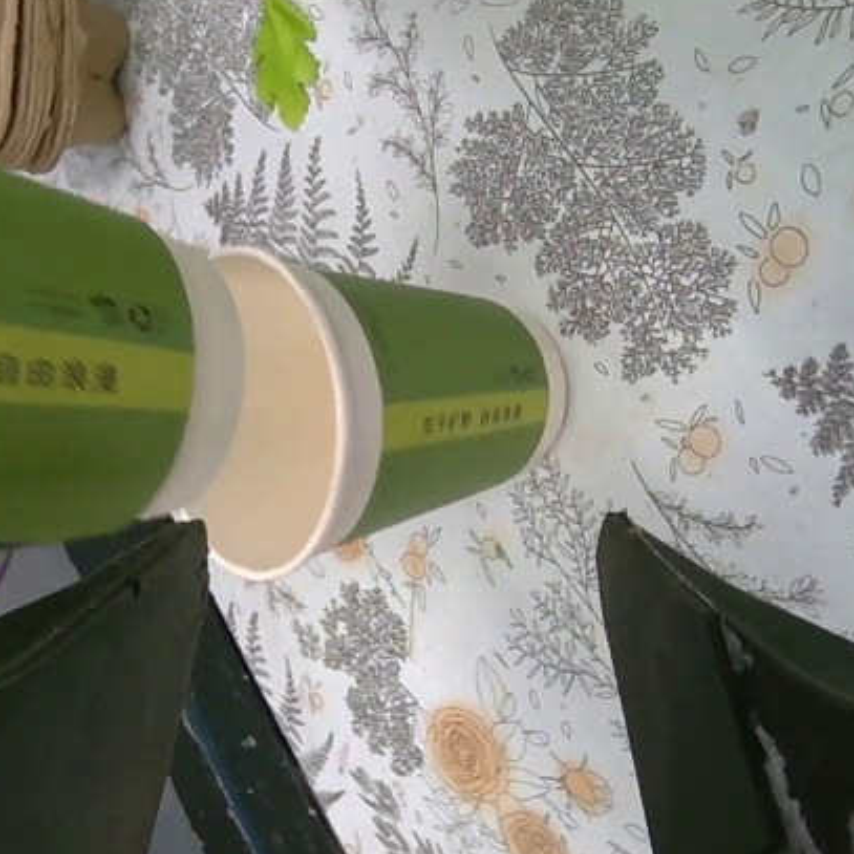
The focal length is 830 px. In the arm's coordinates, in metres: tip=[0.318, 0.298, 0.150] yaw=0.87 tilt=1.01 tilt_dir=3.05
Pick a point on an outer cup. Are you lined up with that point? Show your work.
Outer cup: at (393, 397)
Spot straight below the gripper: (710, 463)
Error right in the picture ≈ -0.034 m
Error up in the picture ≈ 0.022 m
Picture right, in the arm's axes = (cos(yaw), sin(yaw)) = (cos(0.87), sin(0.87)) = (0.645, 0.764)
Picture up, in the arm's axes = (-sin(yaw), cos(yaw)) = (-0.764, 0.645)
Move = error right × picture right + error up × picture up = -0.034 × (0.645, 0.764) + 0.022 × (-0.764, 0.645) = (-0.039, -0.012) m
Goal = tip + move = (0.318, 0.298) + (-0.039, -0.012) = (0.279, 0.286) m
Length of the move = √((-0.039)² + (-0.012)²) = 0.041 m
Lined up (within 0.02 m)? 0.041 ≥ 0.02, so no
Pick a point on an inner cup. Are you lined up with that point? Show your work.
Inner cup: at (267, 506)
Spot straight below the gripper: (710, 463)
Error right in the picture ≈ -0.070 m
Error up in the picture ≈ -0.007 m
Picture right, in the arm's axes = (cos(yaw), sin(yaw)) = (cos(0.87), sin(0.87)) = (0.645, 0.764)
Picture up, in the arm's axes = (-sin(yaw), cos(yaw)) = (-0.764, 0.645)
Move = error right × picture right + error up × picture up = -0.070 × (0.645, 0.764) + (-0.007) × (-0.764, 0.645) = (-0.040, -0.058) m
Goal = tip + move = (0.318, 0.298) + (-0.040, -0.058) = (0.278, 0.240) m
Length of the move = √((-0.040)² + (-0.058)²) = 0.070 m
Lined up (within 0.02 m)? 0.070 ≥ 0.02, so no
